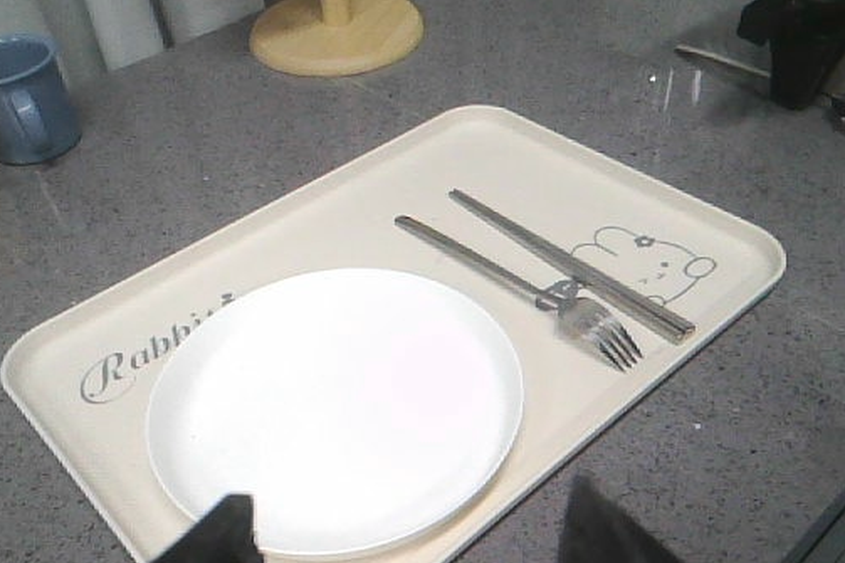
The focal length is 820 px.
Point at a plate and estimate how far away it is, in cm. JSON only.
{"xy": [348, 397], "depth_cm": 41.9}
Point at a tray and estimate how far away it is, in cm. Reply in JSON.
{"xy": [79, 372], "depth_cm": 45.0}
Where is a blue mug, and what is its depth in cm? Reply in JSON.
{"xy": [9, 81], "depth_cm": 55.6}
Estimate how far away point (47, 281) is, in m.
0.512
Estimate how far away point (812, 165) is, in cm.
53.8
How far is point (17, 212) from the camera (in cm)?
56.8
